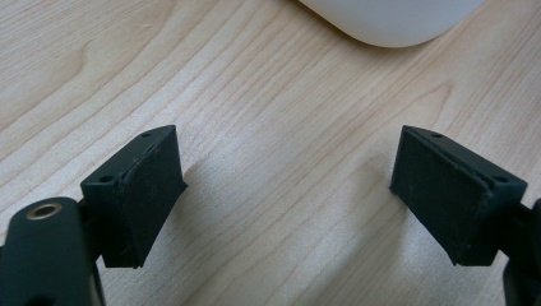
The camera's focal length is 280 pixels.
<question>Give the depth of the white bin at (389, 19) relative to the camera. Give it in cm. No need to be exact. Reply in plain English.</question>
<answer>The camera is separated from the white bin at (389, 19) by 12 cm.</answer>
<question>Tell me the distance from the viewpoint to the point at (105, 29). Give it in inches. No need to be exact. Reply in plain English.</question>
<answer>The point at (105, 29) sits 5 in from the camera.</answer>
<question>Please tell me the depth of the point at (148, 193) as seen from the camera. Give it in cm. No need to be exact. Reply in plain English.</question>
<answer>From the lens, the point at (148, 193) is about 7 cm away.</answer>
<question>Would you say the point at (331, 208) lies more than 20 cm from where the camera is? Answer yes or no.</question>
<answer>No.</answer>
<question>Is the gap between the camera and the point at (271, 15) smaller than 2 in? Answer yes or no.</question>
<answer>No.</answer>
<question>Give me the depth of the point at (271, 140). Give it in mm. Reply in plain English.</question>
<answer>The point at (271, 140) has a depth from the camera of 113 mm.</answer>
